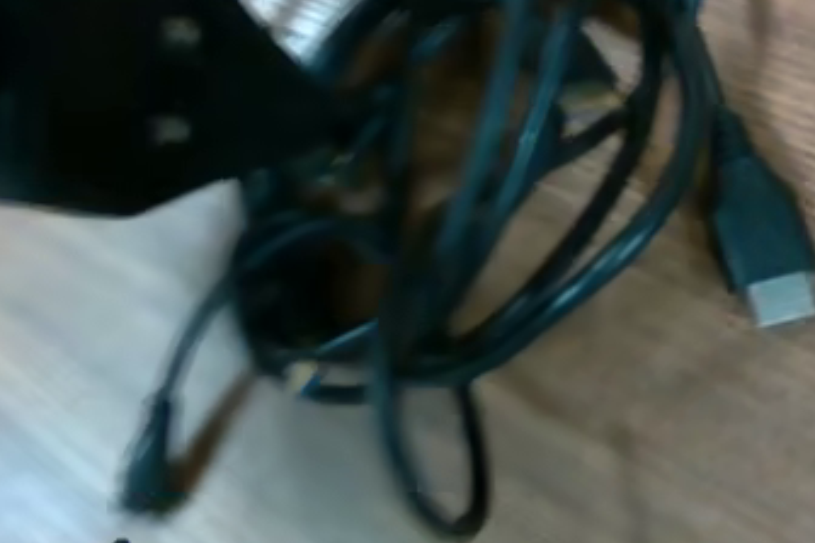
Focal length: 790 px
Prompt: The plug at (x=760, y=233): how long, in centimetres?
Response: 5.3 centimetres.

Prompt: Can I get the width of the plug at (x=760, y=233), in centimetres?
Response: 2.0 centimetres.

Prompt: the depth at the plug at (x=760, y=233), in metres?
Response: 0.184 metres.

